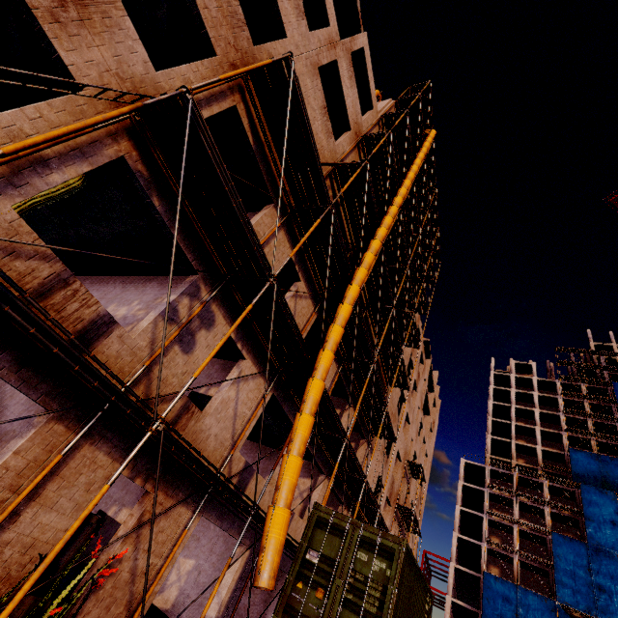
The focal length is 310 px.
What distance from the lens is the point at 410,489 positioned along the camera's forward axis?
34.2 m

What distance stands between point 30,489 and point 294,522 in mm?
10509

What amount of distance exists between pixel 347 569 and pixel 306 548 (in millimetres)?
1109

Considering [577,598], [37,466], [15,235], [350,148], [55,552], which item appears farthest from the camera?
[577,598]

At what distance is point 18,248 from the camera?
4.84 meters

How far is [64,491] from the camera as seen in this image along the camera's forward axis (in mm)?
5551

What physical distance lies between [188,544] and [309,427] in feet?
42.4

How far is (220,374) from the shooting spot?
11375 mm

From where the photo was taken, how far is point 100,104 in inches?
225

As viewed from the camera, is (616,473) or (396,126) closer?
(396,126)

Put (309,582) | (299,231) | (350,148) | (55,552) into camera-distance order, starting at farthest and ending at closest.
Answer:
1. (350,148)
2. (299,231)
3. (309,582)
4. (55,552)

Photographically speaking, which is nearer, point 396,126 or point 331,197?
point 331,197

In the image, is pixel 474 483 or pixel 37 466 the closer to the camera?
pixel 37 466

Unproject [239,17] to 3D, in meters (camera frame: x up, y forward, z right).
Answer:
(8.06, 8.55, -1.91)

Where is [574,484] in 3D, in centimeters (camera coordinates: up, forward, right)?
(-2719, 4794, 4112)

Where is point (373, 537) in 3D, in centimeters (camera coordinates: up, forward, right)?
(-542, 733, 152)

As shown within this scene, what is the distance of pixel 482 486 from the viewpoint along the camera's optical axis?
59.5 metres

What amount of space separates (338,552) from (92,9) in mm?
12173

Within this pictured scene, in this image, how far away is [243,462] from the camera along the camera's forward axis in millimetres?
9727

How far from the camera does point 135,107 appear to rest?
14.9 feet

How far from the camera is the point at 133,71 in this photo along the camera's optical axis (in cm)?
618

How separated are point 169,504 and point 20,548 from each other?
2868mm

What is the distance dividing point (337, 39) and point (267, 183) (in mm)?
8931
